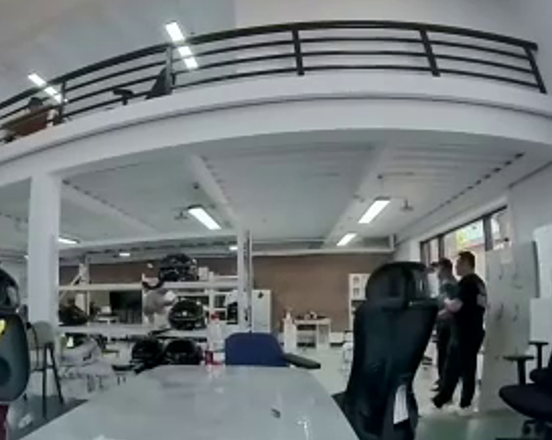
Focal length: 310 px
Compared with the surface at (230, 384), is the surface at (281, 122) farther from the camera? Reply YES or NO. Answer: YES
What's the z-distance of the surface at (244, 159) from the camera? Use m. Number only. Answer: 3.57
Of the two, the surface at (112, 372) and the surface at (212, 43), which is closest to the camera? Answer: surface at (112, 372)
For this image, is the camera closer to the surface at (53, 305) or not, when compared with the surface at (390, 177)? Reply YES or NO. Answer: YES
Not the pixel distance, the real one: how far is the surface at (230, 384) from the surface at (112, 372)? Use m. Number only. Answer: 2.10
